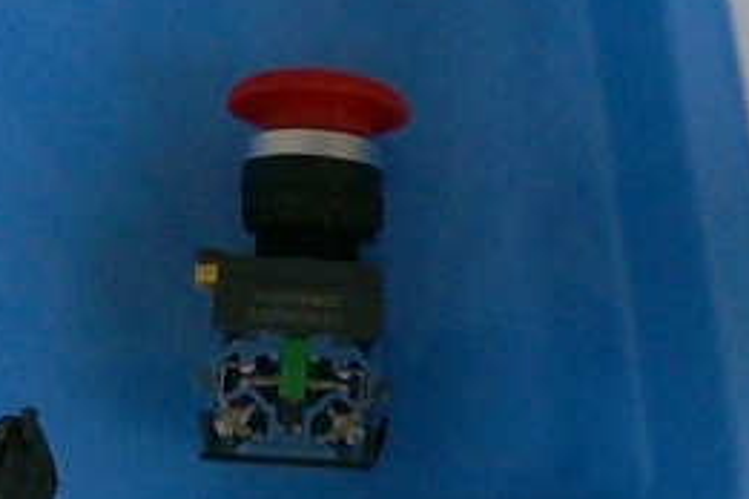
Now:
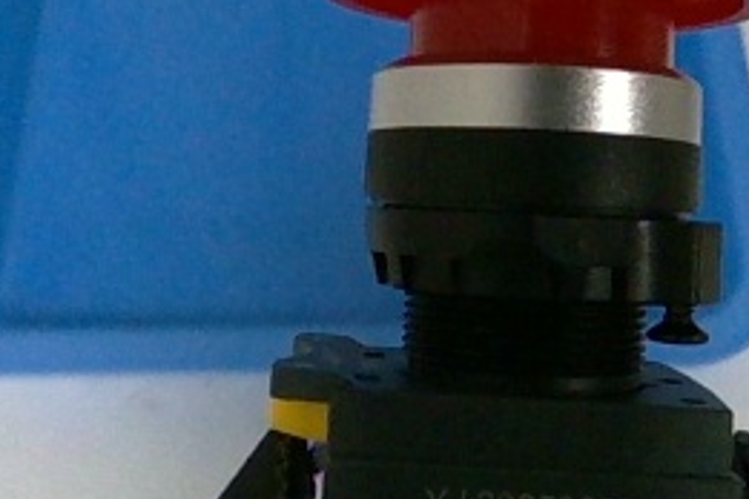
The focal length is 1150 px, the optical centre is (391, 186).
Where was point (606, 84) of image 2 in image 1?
moved
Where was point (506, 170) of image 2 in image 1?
moved
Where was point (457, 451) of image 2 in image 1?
moved
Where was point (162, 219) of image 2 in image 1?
out of view
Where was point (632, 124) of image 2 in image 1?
moved
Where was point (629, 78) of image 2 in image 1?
moved
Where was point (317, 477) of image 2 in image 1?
on the gripper
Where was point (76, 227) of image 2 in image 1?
out of view
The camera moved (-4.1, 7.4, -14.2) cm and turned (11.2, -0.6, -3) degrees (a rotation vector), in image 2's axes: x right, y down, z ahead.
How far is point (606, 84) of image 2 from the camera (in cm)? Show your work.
Same point in image 1: it moved, so can't triangulate
Depth ≈ 8.5 cm
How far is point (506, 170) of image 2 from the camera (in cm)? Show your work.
Same point in image 1: it moved, so can't triangulate
Depth ≈ 8.4 cm
